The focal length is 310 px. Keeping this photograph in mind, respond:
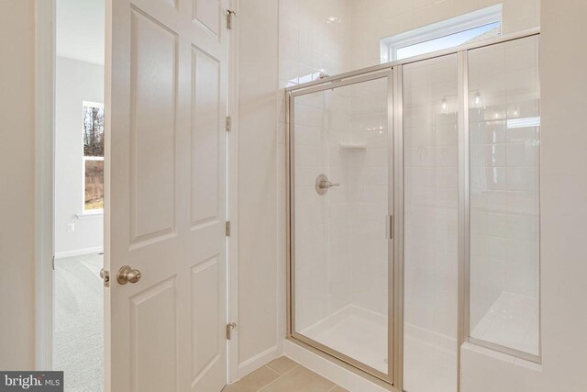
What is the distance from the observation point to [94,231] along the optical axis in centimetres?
508

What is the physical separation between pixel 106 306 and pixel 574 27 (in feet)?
5.30

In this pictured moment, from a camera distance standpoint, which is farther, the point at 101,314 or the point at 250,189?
the point at 101,314

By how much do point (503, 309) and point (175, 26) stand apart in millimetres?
2172

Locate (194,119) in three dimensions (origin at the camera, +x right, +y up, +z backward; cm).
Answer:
(-50, 39, -160)

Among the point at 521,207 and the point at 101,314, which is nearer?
the point at 521,207

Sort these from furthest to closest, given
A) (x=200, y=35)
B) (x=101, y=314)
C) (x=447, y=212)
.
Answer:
(x=101, y=314), (x=447, y=212), (x=200, y=35)

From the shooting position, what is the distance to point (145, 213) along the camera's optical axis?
129cm

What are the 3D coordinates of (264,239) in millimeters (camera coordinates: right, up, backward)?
(-202, -301, -2178)

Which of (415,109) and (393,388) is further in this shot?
(415,109)

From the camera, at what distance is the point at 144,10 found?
124 cm

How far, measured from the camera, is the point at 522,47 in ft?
5.43

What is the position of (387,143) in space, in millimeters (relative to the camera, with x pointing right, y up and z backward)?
(591, 329, -1960)

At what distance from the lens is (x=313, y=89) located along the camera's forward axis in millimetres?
2238

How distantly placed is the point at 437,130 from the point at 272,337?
6.22 ft

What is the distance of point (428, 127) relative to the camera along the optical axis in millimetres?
2273

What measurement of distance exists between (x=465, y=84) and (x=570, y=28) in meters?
0.99

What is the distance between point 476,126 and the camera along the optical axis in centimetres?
178

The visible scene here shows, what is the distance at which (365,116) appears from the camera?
95.7 inches

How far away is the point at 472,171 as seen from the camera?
1671 mm

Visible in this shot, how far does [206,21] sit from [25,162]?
1101 mm

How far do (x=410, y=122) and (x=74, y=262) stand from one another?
15.9ft

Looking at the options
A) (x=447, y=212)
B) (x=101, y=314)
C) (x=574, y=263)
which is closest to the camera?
(x=574, y=263)
